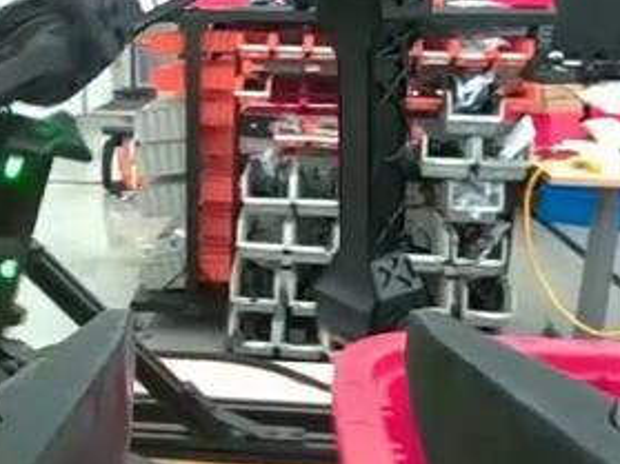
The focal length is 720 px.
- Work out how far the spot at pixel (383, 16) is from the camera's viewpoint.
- Roughly 49.4 centimeters.
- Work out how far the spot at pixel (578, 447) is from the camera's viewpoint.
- Roughly 7.0 centimeters.
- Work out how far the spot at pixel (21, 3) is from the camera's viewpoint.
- Roughly 34.0 centimeters.
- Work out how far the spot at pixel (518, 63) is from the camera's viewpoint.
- Roughly 205.0 centimeters.
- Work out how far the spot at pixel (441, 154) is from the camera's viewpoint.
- Roughly 211.4 centimeters.
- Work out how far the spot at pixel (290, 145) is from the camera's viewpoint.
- Roughly 213.4 centimeters.
